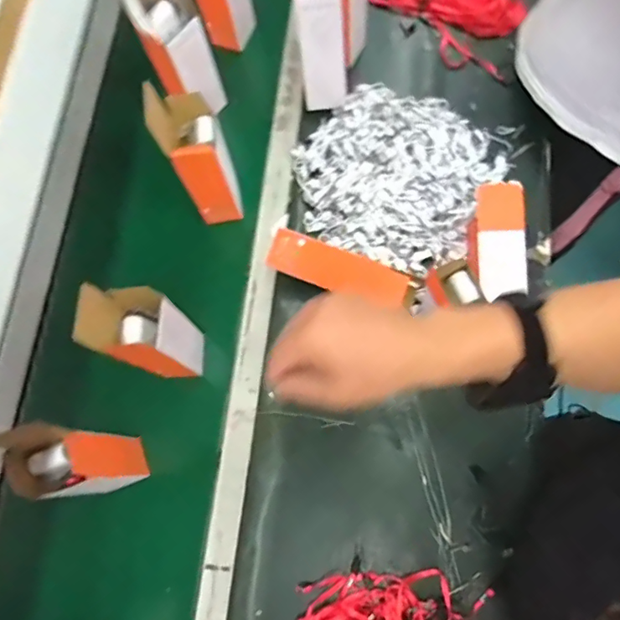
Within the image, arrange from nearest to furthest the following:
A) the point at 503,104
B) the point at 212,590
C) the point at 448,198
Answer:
the point at 212,590, the point at 448,198, the point at 503,104

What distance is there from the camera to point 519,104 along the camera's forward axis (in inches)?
33.24

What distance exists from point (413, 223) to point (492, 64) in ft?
1.102

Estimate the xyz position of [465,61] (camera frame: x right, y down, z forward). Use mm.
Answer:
(270, -427, 893)

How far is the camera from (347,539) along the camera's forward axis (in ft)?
2.356

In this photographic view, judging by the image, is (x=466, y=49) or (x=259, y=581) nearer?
(x=259, y=581)

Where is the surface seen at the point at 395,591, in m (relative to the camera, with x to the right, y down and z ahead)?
(0.111, 0.367, 0.640)

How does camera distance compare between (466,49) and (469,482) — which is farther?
(466,49)

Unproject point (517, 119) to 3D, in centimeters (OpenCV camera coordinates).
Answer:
(33.5, -30.6, 82.4)

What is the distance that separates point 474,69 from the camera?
34.32 inches

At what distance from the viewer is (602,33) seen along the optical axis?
25.00 inches

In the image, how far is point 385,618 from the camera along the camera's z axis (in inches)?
24.34

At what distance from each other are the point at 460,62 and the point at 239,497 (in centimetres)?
80.3

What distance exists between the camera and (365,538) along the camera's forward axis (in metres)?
0.716

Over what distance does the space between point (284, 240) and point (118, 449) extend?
347 mm

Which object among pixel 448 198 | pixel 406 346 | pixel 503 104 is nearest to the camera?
pixel 406 346

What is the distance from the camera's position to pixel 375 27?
0.919 meters

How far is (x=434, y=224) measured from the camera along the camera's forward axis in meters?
0.759

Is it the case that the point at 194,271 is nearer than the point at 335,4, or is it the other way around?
the point at 335,4

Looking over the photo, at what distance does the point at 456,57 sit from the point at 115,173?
23.77 inches

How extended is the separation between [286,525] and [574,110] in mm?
713

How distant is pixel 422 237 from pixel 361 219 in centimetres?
9.5

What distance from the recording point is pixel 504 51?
2.846 feet
